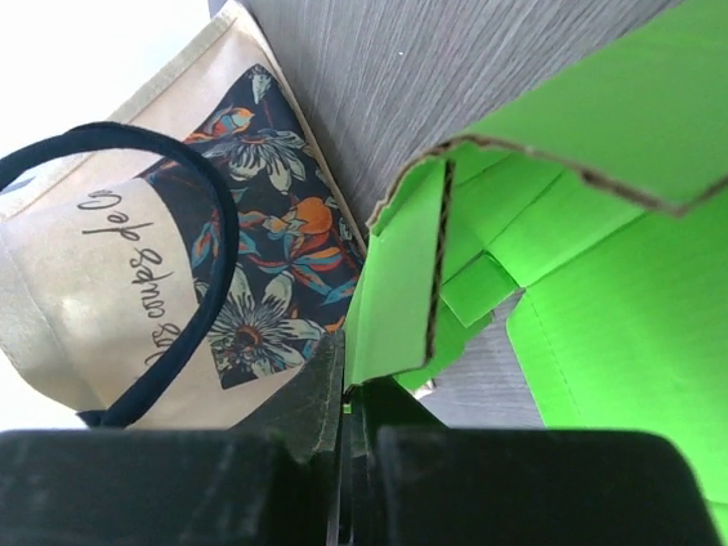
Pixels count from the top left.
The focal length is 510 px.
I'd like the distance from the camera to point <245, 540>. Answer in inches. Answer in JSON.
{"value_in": 1.2}

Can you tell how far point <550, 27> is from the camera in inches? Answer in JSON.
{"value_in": 5.5}

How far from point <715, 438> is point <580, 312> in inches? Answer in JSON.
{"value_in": 2.1}

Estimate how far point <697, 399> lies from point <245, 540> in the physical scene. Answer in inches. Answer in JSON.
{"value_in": 6.0}

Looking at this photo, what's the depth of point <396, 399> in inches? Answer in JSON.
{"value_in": 3.7}

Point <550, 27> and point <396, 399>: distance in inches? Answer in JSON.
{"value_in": 4.4}

